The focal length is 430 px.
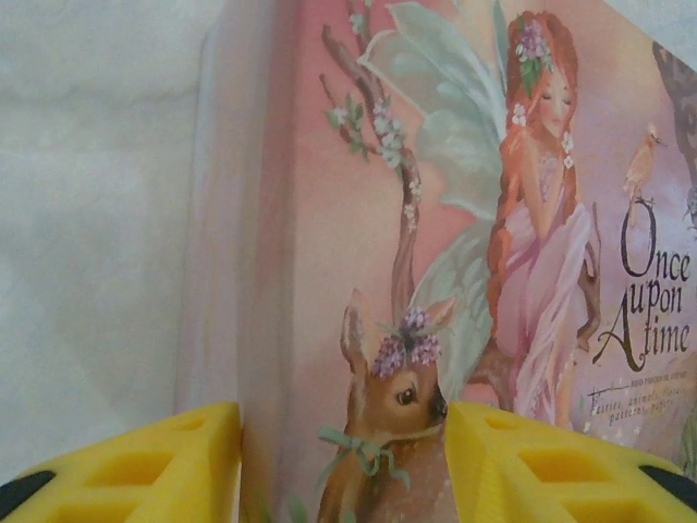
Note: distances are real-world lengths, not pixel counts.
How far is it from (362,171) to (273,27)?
0.101 feet

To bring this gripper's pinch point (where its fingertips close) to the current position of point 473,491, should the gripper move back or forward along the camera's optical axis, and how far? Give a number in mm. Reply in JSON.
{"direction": "back", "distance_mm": 17}

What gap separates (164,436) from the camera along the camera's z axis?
7.4 cm

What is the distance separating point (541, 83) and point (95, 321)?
0.15 meters

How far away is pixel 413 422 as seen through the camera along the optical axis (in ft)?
0.29

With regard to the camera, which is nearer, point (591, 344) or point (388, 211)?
point (388, 211)

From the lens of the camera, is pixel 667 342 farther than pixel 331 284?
Yes

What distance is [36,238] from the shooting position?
0.12 meters

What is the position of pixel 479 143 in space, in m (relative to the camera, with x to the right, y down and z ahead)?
(0.032, -0.028, 0.099)

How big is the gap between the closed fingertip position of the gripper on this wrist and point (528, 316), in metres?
0.06

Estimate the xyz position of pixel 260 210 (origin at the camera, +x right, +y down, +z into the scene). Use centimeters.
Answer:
(-1.5, -1.0, 8.0)

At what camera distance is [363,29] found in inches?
3.19

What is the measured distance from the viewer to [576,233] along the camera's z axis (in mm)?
124

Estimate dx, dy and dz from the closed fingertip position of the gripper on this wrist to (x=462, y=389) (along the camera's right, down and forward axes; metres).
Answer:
(0.026, -0.006, 0.004)

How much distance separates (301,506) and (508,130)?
9.4 centimetres

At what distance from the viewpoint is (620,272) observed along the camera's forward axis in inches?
5.45

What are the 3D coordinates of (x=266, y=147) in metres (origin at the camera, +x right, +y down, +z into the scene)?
(-0.014, -0.021, 0.079)

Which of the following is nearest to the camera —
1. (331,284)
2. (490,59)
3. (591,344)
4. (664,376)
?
(331,284)

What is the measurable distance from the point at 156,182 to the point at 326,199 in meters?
0.09

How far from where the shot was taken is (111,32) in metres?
0.13

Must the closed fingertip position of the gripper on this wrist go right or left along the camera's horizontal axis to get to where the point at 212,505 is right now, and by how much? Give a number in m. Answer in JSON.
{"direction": "left", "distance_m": 0.023}

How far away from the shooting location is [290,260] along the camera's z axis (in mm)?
75

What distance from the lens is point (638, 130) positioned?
0.14 meters

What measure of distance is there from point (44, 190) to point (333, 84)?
3.91 inches

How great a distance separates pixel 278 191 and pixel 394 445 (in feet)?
0.18

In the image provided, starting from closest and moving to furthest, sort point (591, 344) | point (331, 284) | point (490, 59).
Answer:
point (331, 284) < point (490, 59) < point (591, 344)

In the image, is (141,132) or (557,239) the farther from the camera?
(141,132)
